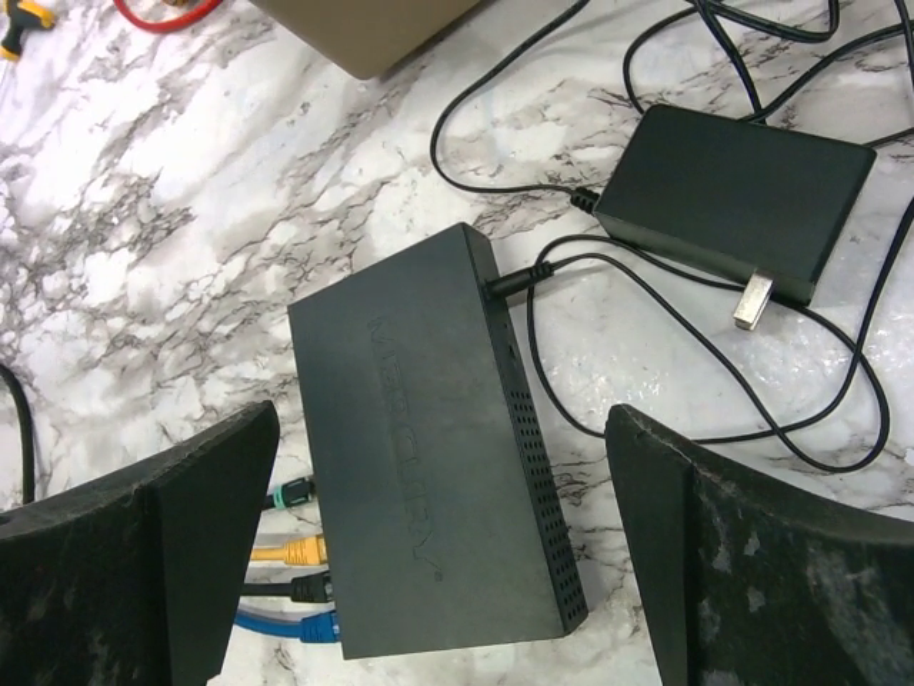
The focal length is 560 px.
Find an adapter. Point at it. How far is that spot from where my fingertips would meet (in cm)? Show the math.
Where the fingertips would meet: at (439, 420), depth ≈ 14.9 cm
Adapter: at (740, 200), depth ≈ 17.2 cm
Forward = object depth - fingertip depth = 17.2 - 14.9 = 2.3 cm
Right of the fingertips ≈ 9.2 cm
Down from the fingertips ≈ -6.5 cm
Straight-line distance = √(forward² + right² + down²) = √(2.3² + 9.2² + (-6.5)²) = 11.5 cm
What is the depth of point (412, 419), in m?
0.227
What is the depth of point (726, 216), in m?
0.174
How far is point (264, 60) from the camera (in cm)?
34.1
